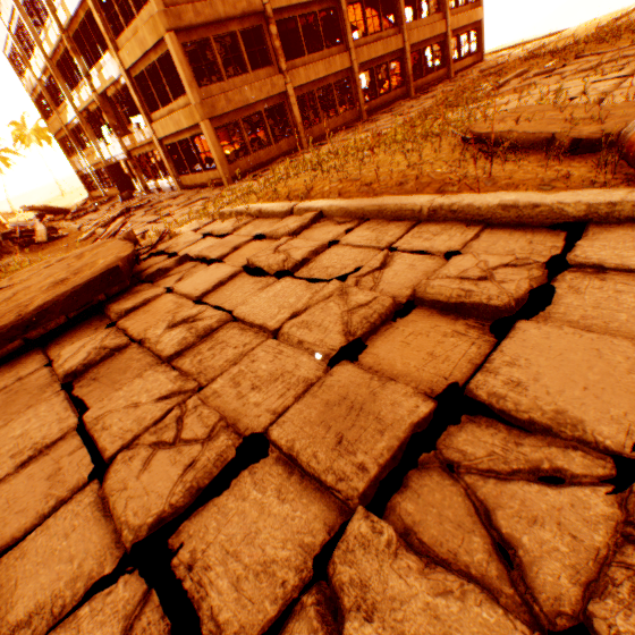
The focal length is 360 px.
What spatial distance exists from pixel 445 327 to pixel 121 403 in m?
2.72

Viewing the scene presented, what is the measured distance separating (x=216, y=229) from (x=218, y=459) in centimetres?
557

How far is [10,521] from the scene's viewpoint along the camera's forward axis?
2293 mm

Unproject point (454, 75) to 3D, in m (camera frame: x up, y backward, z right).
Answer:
(17.30, -27.30, 9.73)

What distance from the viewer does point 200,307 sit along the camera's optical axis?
161 inches

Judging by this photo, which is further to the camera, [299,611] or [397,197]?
[397,197]

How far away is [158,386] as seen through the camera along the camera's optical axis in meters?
3.07

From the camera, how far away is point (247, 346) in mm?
3297

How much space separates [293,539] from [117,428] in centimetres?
181

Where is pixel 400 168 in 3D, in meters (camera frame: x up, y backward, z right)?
(2.48, -6.26, 1.38)

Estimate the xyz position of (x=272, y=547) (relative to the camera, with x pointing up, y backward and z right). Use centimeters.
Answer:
(-111, -170, -22)

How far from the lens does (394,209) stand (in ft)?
15.6

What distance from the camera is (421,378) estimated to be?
7.76 ft

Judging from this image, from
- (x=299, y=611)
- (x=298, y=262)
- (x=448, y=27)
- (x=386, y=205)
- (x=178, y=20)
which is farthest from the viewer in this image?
(x=448, y=27)

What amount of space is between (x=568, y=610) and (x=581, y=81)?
13872 mm

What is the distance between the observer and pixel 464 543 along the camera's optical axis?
1.50m

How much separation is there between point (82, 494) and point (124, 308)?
2853 mm

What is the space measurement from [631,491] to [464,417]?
72cm

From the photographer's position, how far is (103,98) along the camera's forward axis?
20907mm

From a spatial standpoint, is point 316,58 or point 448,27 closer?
point 316,58

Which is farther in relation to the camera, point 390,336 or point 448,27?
point 448,27

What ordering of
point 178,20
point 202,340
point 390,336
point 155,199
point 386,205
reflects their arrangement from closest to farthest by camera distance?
point 390,336, point 202,340, point 386,205, point 178,20, point 155,199

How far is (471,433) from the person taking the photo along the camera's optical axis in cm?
194
